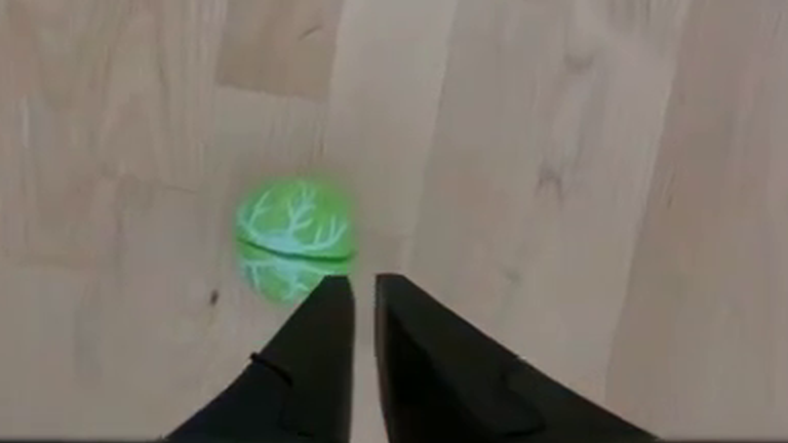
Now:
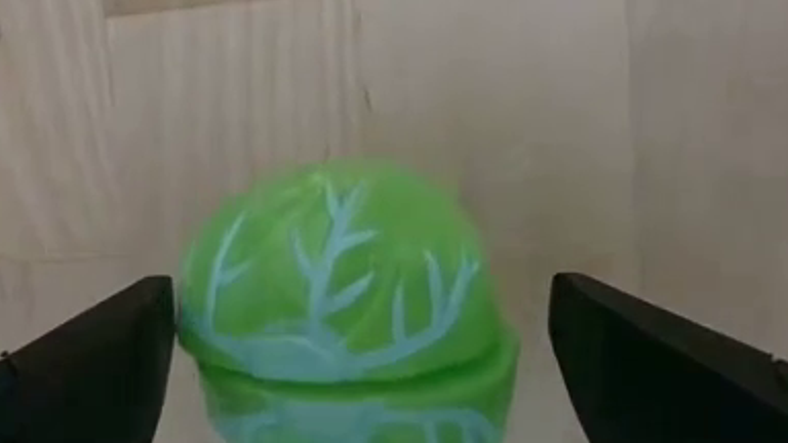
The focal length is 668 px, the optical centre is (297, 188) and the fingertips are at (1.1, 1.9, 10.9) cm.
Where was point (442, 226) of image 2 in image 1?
[340, 207]
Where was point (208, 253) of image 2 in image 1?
[254, 201]
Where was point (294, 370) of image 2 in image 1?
[279, 246]
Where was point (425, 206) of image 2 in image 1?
[337, 196]
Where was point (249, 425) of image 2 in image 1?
[257, 264]
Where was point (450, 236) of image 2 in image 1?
[342, 211]
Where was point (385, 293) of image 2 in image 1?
[315, 226]
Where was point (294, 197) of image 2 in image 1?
[291, 188]
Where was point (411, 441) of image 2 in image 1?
[312, 279]
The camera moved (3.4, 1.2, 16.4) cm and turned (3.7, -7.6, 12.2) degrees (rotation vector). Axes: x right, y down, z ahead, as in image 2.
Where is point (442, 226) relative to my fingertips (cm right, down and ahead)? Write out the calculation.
In image 1: (340, 207)
Lens distortion: small
With the camera's turn undone = (340, 207) rotated by (-3.7, 7.6, -12.2) degrees = (438, 231)
Shift in y = 231 − 226 = 5 px, too small to triangulate
Depth by eye ≈ 9.1 cm
Right of the camera = (x − centre x) × depth ÷ focal length = (442 − 297) × 9.1 ÷ 668 = 2.0 cm
Down from the camera = (y − centre y) × depth ÷ focal length = (226 − 188) × 9.1 ÷ 668 = 0.5 cm
Offset = (right, down, depth) − fingertips = (2.0, 0.5, 9.1) − (1.1, 1.9, 10.9) = (0.9, -1.4, -1.8) cm
Between the fingers? no
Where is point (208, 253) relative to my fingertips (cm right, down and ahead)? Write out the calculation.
In image 1: (254, 201)
Lens distortion: small
With the camera's turn undone = (254, 201) rotated by (-3.7, 7.6, -12.2) degrees = (350, 243)
Shift in x = 350 − 208 = 142 px
Pixels from centre = 350 − 297 = 53 px
Depth = (focal length × move right − pixels from centre × move ahead) ÷ shift = (668 × 3.4 − 53 × 16.4) ÷ 142 = (2271.2 − 869.2) ÷ 142 = 1402 ÷ 142 = 9.9 cm
Right of the camera = (x − centre x) × depth ÷ focal length = (208 − 297) × 9.9 ÷ 668 = -1.3 cm
Down from the camera = (y − centre y) × depth ÷ focal length = (253 − 188) × 9.9 ÷ 668 = 1.0 cm
Offset = (right, down, depth) − fingertips = (-1.3, 1.0, 9.9) − (1.1, 1.9, 10.9) = (-2.4, -0.9, -1.0) cm
Between the fingers? maybe
